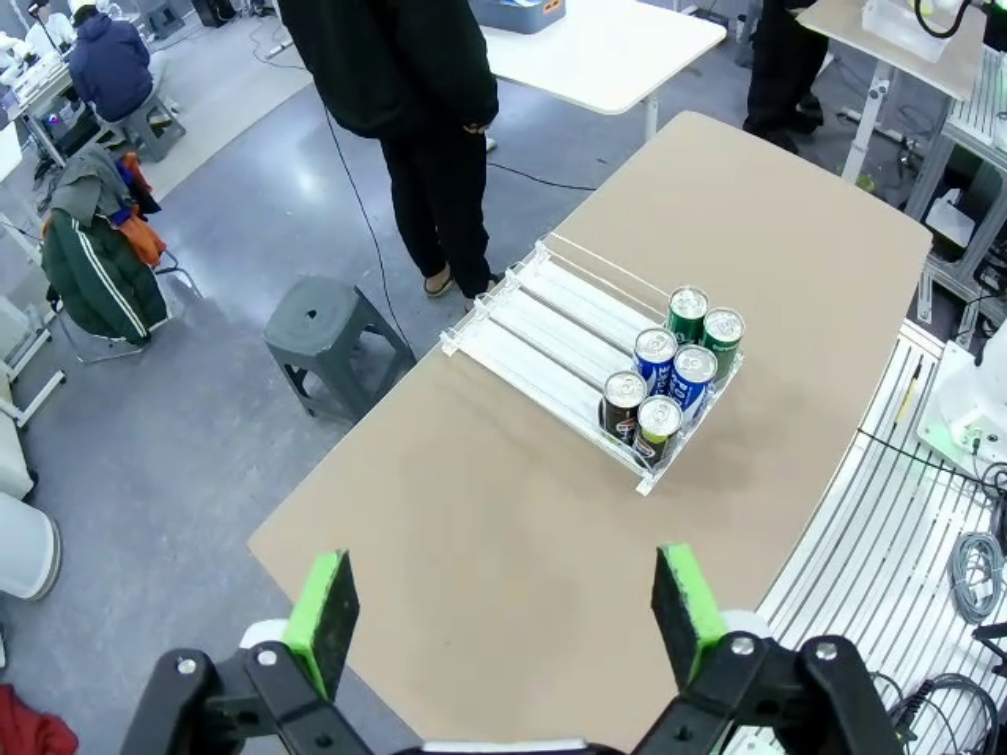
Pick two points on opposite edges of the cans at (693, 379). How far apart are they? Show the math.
Physical size: about 4.7 cm
Edges: (672, 369), (708, 386)
Size in pixels = sqrt((708 - 672)^2 + (386 - 369)^2) = 40 px
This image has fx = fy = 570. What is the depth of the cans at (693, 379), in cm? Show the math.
Distance from the camera = focal length * physical size / size in pixels = 570 * 4.7 / 40 = 67.0 cm
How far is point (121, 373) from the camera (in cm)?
212.5
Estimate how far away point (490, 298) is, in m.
0.89
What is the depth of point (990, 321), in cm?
161.0
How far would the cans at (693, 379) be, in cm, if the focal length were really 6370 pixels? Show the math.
Distance from the camera = focal length * physical size / size in pixels = 6370 * 4.7 / 40 = 748.5 cm
